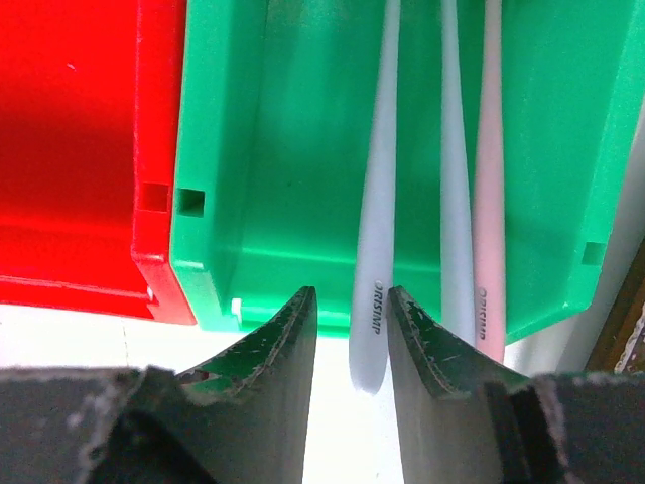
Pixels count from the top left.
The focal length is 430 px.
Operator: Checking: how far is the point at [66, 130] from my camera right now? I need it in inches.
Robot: 7.1in
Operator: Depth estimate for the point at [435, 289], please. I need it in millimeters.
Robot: 182mm
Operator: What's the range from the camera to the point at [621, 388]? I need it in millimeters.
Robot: 31mm
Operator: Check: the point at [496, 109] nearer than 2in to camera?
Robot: nope
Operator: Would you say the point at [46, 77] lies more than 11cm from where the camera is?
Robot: yep
